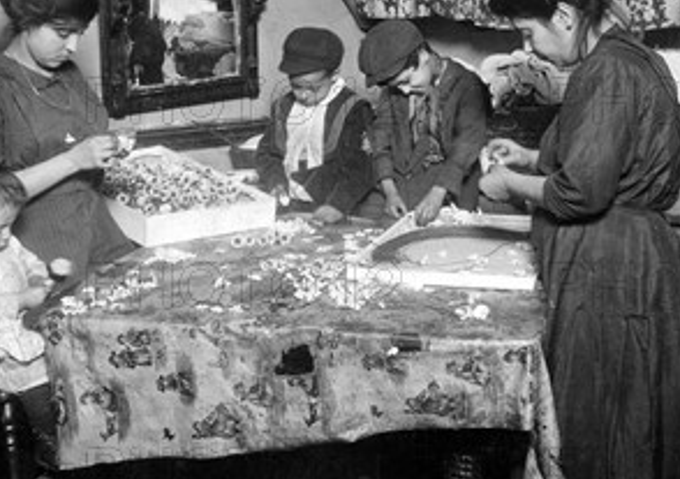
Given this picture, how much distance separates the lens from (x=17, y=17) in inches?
144

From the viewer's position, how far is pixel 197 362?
303 centimetres

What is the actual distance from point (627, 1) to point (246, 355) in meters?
2.57

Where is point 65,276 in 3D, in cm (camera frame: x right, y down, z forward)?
(-89, 12, 363)

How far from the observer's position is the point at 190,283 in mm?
3407

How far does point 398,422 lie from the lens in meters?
2.95

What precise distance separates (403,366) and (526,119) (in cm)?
248

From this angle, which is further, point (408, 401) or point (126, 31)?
point (126, 31)

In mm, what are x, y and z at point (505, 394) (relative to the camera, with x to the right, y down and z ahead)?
(418, 392, 2875)

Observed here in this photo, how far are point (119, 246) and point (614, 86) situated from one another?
5.88 ft

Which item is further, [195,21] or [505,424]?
[195,21]

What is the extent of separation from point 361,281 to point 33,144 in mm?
1237

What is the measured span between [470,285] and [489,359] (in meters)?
0.46

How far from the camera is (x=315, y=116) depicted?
521 cm

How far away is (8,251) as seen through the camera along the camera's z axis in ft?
11.5

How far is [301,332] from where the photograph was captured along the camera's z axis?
2.97 meters

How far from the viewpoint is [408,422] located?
295cm

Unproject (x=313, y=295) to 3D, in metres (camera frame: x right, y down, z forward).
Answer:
(-0.08, 0.16, 3.26)

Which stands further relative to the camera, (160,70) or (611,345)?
(160,70)

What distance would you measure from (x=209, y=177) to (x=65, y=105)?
65 cm

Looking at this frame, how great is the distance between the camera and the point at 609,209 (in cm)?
318
